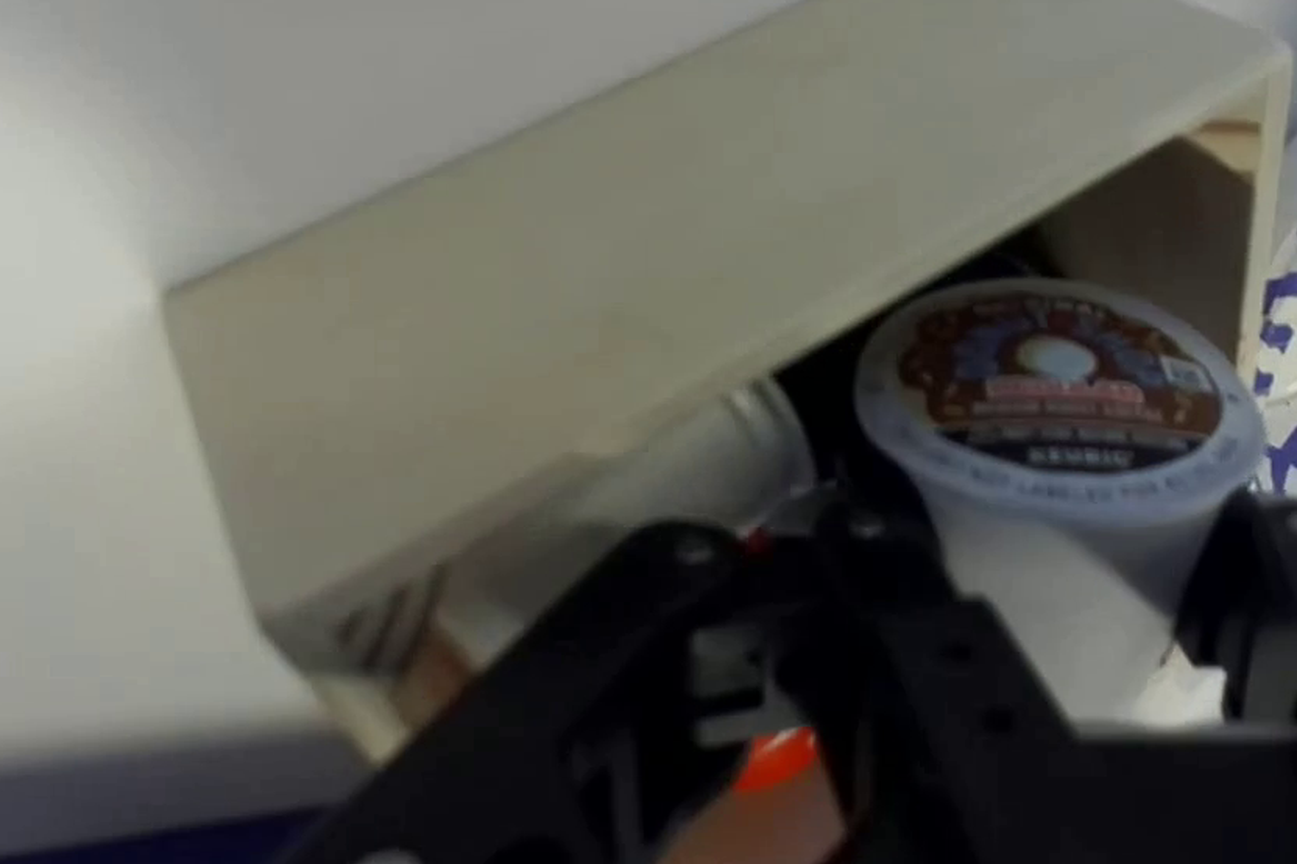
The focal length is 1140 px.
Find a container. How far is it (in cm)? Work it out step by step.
Position in the image: (1065, 420)
Endpoints: (940, 292), (1184, 582)
Span in pixels = √((1184 − 940)² + (582 − 292)²) = 379 px
Actual span ≈ 5.1 cm
Distance = focal length × actual span ÷ span in pixels = 1140 × 5.1 ÷ 379 = 15.3 cm
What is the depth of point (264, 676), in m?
0.185
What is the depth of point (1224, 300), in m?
0.164
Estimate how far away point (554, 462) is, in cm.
11.0
